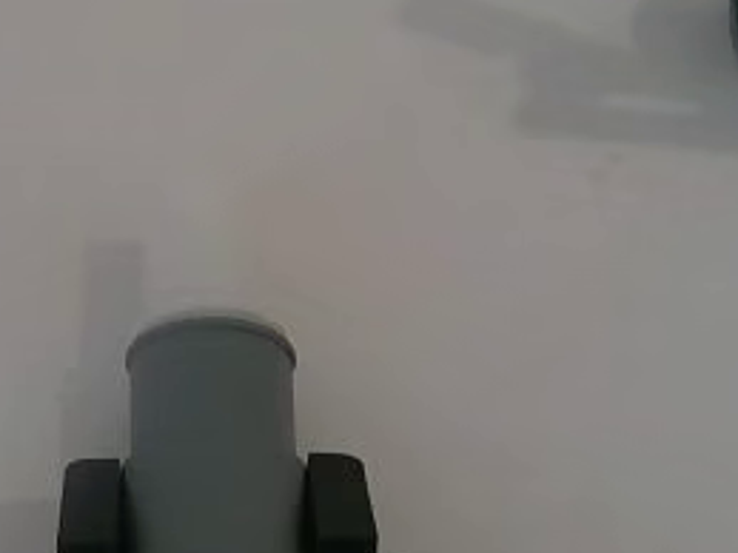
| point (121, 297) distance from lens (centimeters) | 17.0 |
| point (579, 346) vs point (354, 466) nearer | point (354, 466) |
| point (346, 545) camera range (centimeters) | 14.3 |
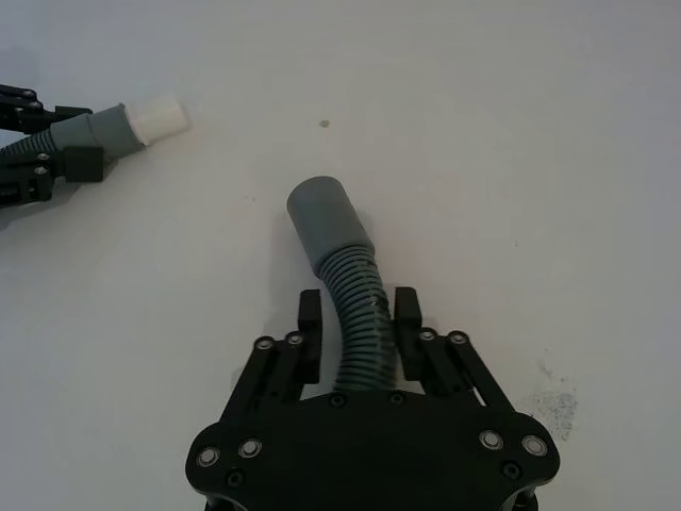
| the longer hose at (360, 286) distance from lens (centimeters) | 16.5 |
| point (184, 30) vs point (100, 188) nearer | point (100, 188) |
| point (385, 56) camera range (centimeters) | 23.4 |
